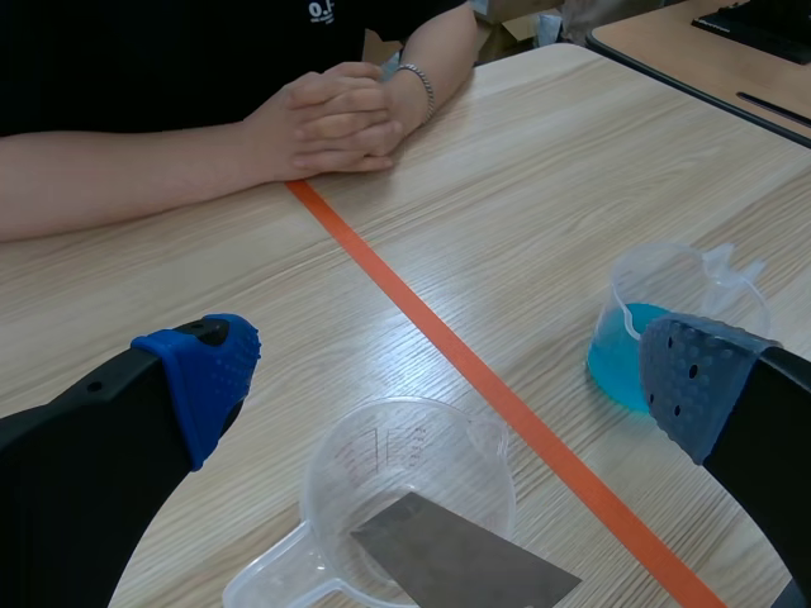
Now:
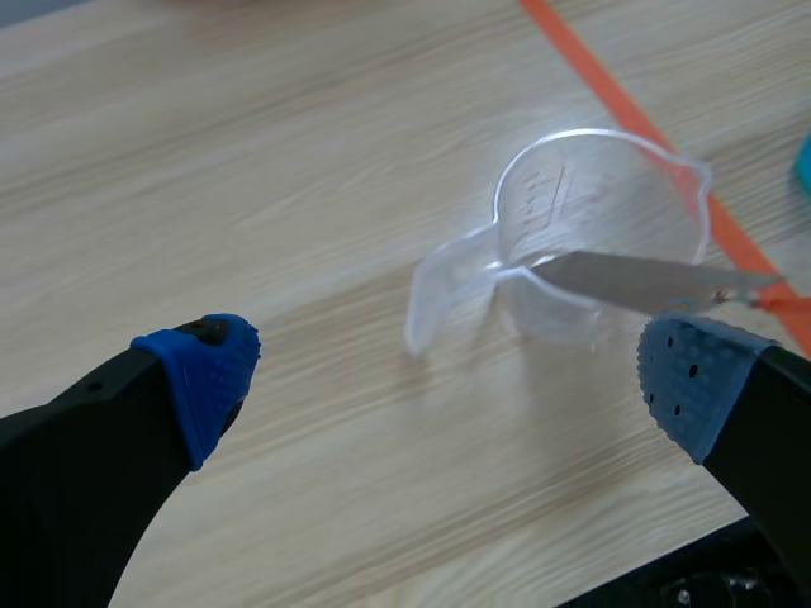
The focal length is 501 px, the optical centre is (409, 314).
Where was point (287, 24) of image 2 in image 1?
[98, 272]
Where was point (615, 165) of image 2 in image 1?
[423, 424]
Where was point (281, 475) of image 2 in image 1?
out of view
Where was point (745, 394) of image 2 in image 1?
on the gripper
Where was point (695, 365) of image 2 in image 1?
on the gripper
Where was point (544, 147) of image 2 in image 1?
[350, 421]
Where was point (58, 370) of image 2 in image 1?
out of view
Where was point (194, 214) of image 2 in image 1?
out of view
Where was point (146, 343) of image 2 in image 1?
on the gripper
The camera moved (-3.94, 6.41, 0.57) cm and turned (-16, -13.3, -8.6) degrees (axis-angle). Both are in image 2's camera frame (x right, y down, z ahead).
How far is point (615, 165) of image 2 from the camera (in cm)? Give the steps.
Match in image 1: (423, 424)
Lens distortion: small
Without the rotation = (423, 424) rotated by (16, 13.3, 8.6) degrees = (535, 293)
Shift in y = 293 - 165 = 128 px
Pixels from centre = 293 - 314 = -21 px
Depth = (focal length × move down - pixels from centre × move ahead) / shift = (501 × 6.41 - (-21) × 0.57) / 128 = (3211.41 - (-11.97)) / 128 = 3223.38 / 128 = 25.2 cm
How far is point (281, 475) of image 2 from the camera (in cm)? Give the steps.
Match in image 1: out of view, so can't triangulate
Estimated depth ≈ 27.2 cm
